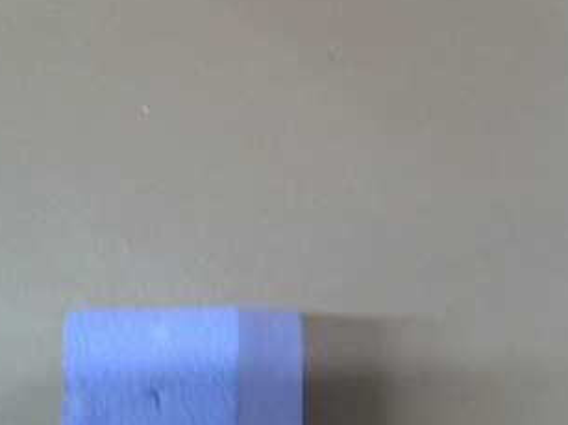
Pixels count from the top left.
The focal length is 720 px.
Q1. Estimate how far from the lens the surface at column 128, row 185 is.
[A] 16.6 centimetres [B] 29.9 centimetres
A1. [B]

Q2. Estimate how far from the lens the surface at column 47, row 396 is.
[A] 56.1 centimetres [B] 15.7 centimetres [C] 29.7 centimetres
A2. [C]

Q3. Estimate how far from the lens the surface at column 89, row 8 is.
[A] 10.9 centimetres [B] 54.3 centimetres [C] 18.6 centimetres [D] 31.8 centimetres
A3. [D]

